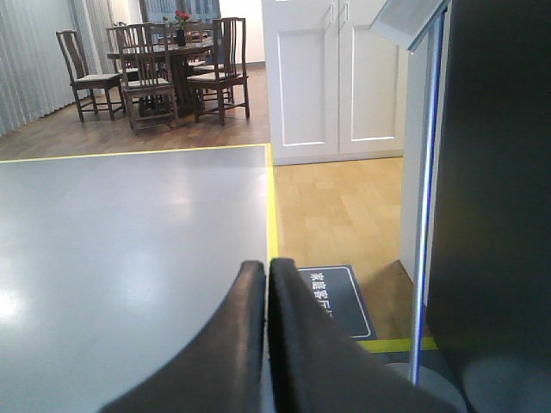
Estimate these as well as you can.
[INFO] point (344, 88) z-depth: 2.9m
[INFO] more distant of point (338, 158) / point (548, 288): point (338, 158)
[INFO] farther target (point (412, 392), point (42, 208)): point (42, 208)
